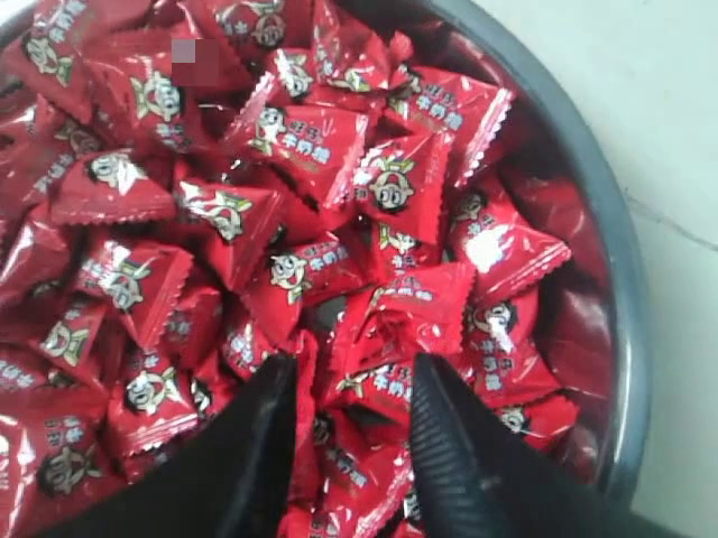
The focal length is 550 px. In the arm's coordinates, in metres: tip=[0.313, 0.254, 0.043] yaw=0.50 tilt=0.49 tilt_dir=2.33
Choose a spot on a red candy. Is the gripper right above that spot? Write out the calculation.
Red candy: at (509, 252)
Spot straight below the gripper: (367, 376)
Gap right in the picture ≈ 0.039 m
Gap up in the picture ≈ 0.034 m
Picture right, in the arm's axes = (cos(yaw), sin(yaw)) = (cos(0.50), sin(0.50)) = (0.878, 0.479)
Picture up, in the arm's axes = (-sin(yaw), cos(yaw)) = (-0.479, 0.878)
Move = gap right × picture right + gap up × picture up = 0.039 × (0.878, 0.479) + 0.034 × (-0.479, 0.878) = (0.018, 0.049) m
New position = tip + move = (0.313, 0.254) + (0.018, 0.049) = (0.331, 0.303) m
Distance to move = √(0.018² + 0.049²) = 0.052 m
Lined up (within 0.02 m)? 0.052 ≥ 0.02, so no
